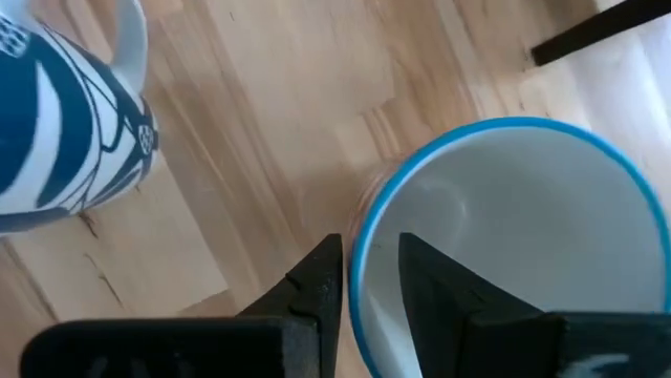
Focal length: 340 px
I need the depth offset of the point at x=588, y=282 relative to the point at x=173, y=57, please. -5.8 centimeters.
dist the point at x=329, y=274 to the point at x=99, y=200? 11.3 centimeters.
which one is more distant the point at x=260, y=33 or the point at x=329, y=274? The point at x=260, y=33.
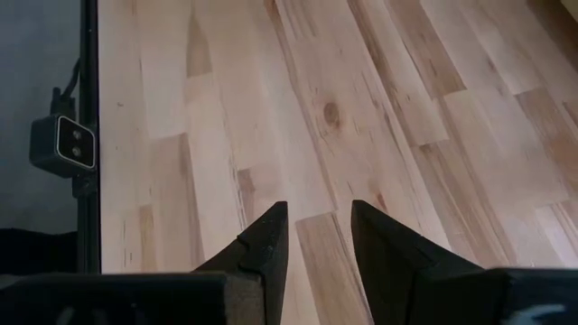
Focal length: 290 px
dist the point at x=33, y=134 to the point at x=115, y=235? 11.4 centimeters.
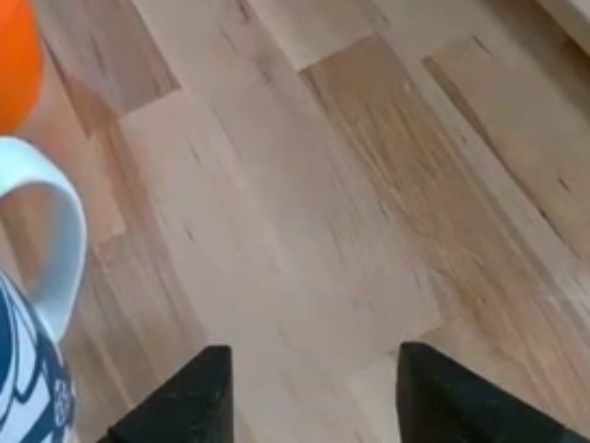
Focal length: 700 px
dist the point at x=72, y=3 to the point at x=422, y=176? 17.9 centimeters.
